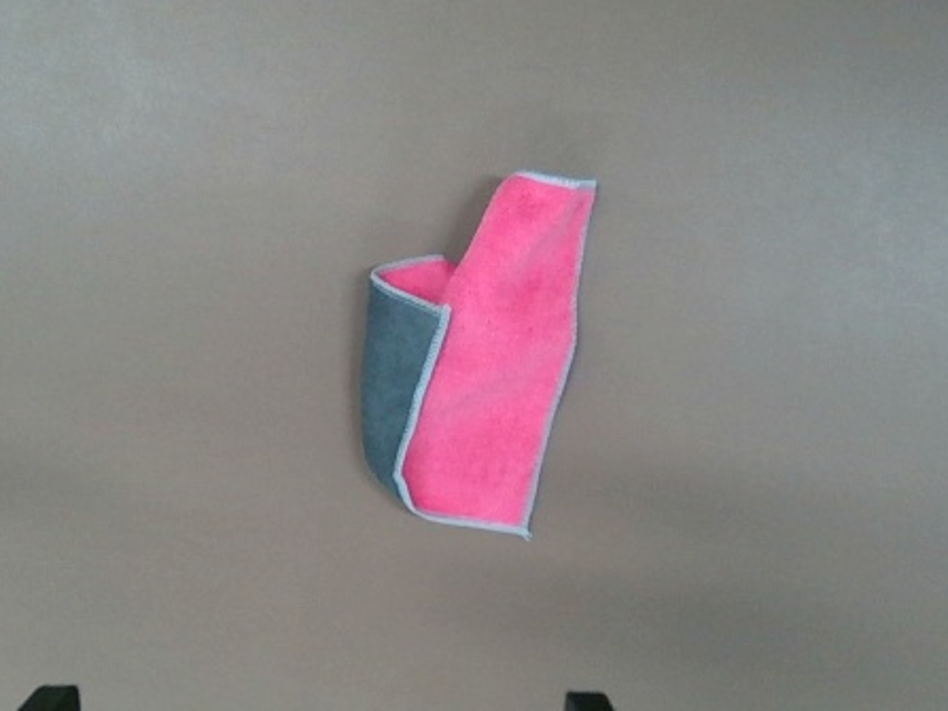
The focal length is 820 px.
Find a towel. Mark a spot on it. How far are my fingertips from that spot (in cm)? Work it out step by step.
Where the fingertips would meet: pixel (331, 707), depth ≈ 16.4 cm
Towel: pixel (471, 340), depth ≈ 51.7 cm
Ahead = object depth - fingertip depth = 51.7 - 16.4 = 35.3 cm
Right of the fingertips ≈ 6.5 cm
Down from the fingertips ≈ -10.2 cm
Distance = sqrt(ahead^2 + right^2 + down^2) = sqrt(35.3^2 + 6.5^2 + (-10.2)^2) = 37.3 cm
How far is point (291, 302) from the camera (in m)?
0.540
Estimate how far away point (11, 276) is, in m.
0.541
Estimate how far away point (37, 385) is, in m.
0.555
